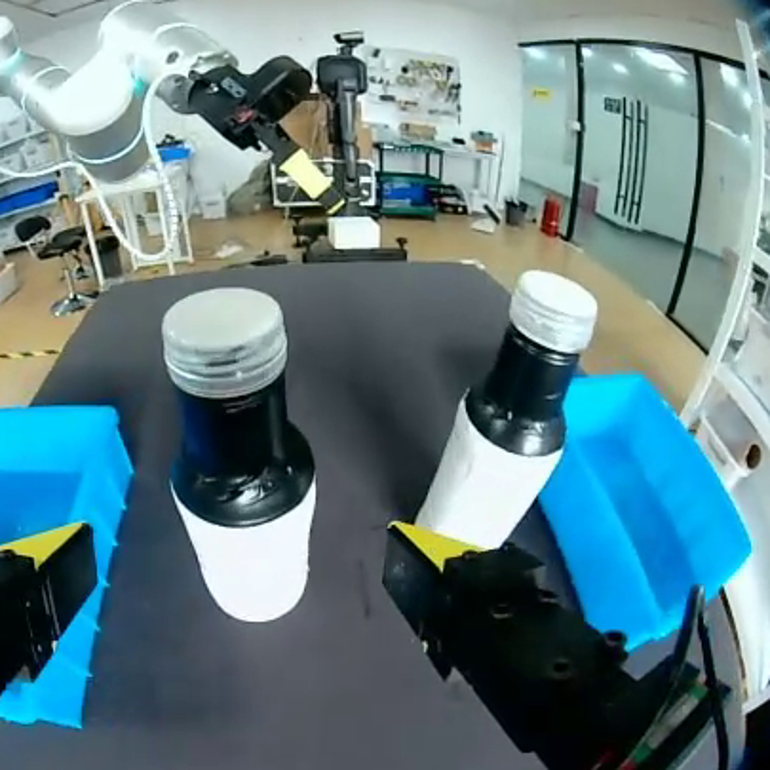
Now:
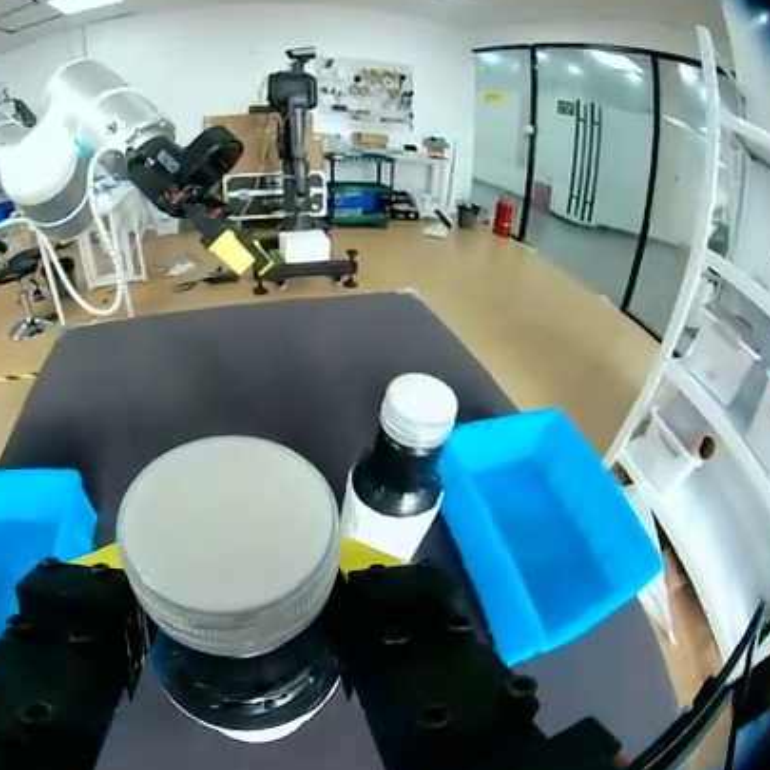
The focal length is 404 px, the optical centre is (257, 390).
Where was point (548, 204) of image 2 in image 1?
[594, 206]
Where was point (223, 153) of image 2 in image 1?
[290, 81]
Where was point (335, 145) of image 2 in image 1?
[384, 135]
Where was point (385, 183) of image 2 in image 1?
[433, 175]
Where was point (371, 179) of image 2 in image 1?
[420, 171]
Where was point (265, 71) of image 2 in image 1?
[313, 56]
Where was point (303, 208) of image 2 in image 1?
[353, 193]
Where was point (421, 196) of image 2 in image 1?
[469, 191]
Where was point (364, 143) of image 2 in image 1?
[412, 134]
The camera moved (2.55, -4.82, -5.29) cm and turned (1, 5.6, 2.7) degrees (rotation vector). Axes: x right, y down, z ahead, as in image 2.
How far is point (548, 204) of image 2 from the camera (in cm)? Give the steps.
Same point in image 1: (594, 206)
Lens distortion: too large to triangulate
Estimated depth: about 287.3 cm
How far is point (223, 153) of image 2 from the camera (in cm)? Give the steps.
Same point in image 1: (290, 81)
Lens distortion: too large to triangulate
Estimated depth: about 36.5 cm
